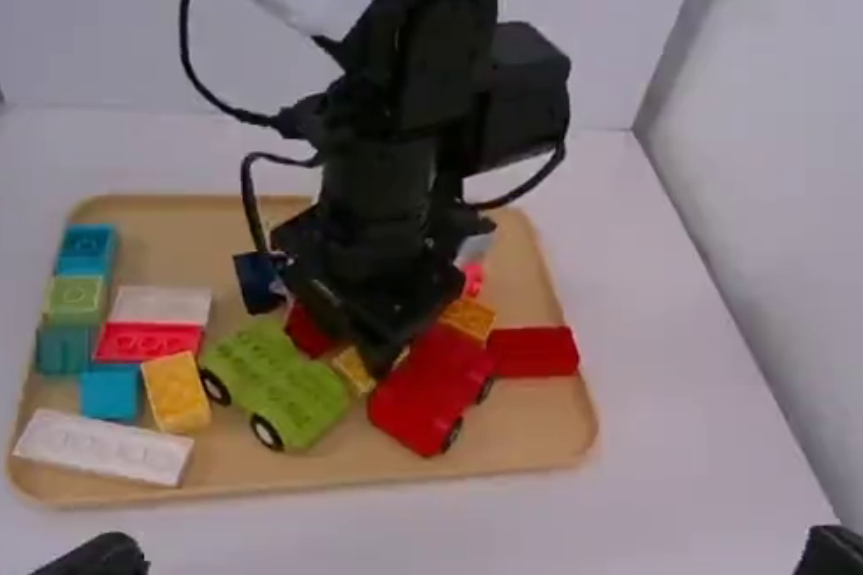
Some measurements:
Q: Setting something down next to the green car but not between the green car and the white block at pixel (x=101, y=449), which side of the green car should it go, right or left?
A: right
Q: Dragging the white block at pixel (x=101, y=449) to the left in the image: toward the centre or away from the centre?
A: away from the centre
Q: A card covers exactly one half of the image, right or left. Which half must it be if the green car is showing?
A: right
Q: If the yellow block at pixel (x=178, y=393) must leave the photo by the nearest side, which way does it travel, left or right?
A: left
